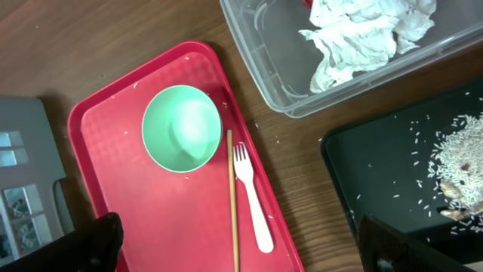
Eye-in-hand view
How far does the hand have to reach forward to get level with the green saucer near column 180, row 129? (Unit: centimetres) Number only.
26.7
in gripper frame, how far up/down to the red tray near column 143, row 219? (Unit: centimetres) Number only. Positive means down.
+22.5
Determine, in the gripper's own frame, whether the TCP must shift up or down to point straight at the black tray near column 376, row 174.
down
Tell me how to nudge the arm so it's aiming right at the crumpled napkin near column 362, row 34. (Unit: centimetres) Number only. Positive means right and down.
+14.9, -6.0
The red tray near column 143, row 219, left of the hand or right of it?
left
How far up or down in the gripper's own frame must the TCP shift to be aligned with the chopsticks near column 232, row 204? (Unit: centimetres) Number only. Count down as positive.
+17.1
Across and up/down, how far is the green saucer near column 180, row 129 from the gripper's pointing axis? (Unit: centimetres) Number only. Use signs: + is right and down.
-9.0, +7.4
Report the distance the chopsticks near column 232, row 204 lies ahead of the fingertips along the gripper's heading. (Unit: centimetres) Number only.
21.5
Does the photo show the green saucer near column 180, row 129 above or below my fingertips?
above
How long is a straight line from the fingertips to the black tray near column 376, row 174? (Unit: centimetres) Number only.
28.7
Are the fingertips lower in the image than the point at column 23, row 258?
no
